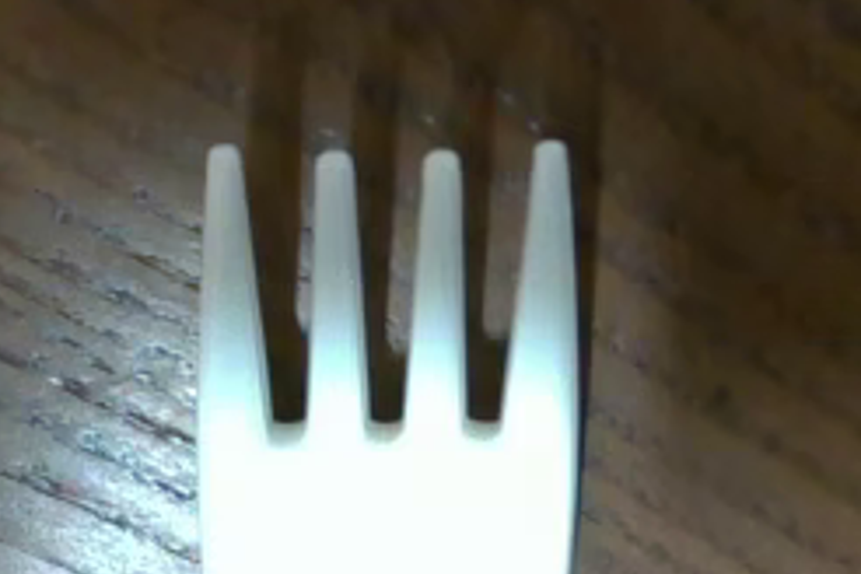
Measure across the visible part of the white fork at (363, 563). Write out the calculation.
Real size ~ 2.6 cm
Opposite edges: (204, 563), (568, 563)
Size in pixels = 568 - 204 = 364 px
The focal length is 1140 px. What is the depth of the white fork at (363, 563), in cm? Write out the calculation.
Depth = focal length * real size / size in pixels = 1140 * 2.6 / 364 = 8.1 cm
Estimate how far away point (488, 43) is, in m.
0.07
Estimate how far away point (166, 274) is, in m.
0.07
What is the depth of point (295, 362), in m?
0.08
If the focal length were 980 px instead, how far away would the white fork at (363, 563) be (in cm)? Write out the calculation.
Depth = focal length * real size / size in pixels = 980 * 2.6 / 364 = 7.0 cm
